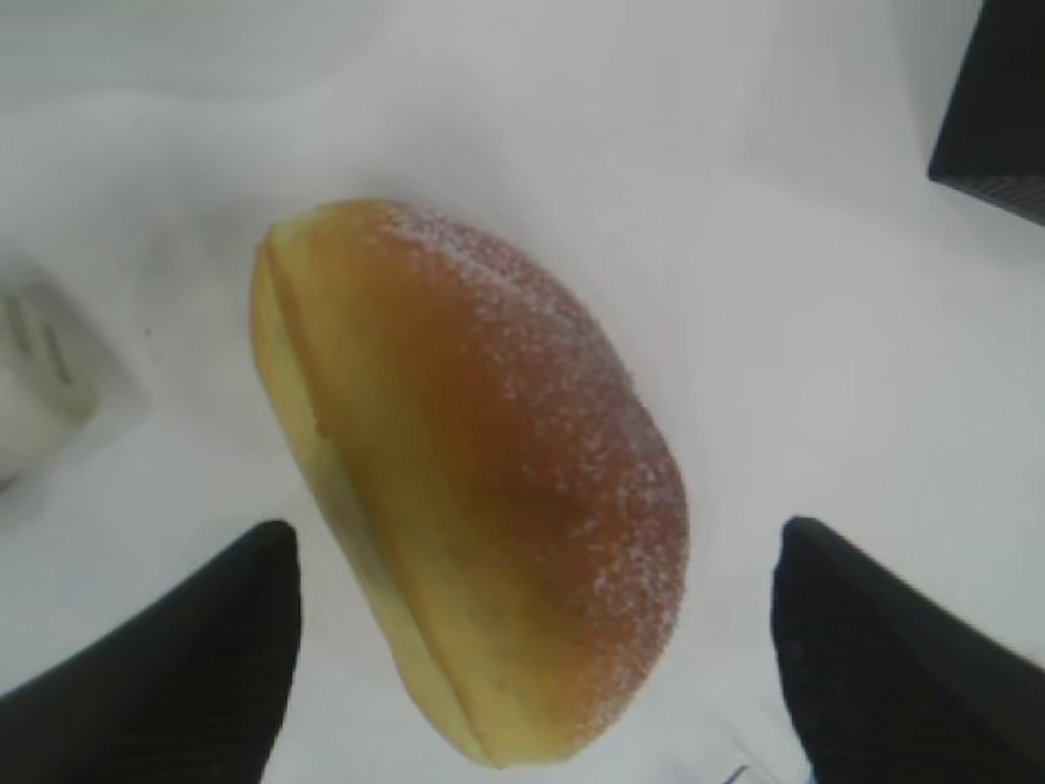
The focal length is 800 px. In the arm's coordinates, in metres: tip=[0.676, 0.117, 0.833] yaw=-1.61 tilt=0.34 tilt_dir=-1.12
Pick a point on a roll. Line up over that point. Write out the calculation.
Roll: pixel (474, 489)
Going straight down, the gripper lands at: (530, 565)
Error right in the image ~ -0.009 m
Error up in the image ~ 0.013 m
Image right, in the arm's axes = (cos(yaw), sin(yaw)) = (cos(-1.61), sin(-1.61)) = (-0.039, -0.999)
Image up, in the arm's axes = (-sin(yaw), cos(yaw)) = (0.999, -0.039)
Move = error right * image right + error up * image up = -0.009 * (-0.039, -0.999) + 0.013 * (0.999, -0.039) = (0.013, 0.008) m
Target = tip + move = (0.676, 0.117) + (0.013, 0.008) = (0.689, 0.125) m
Length of the move = sqrt(0.013**2 + 0.008**2) = 0.015 m
Lined up before the move (within 0.02 m)? 0.015 < 0.02, so yes
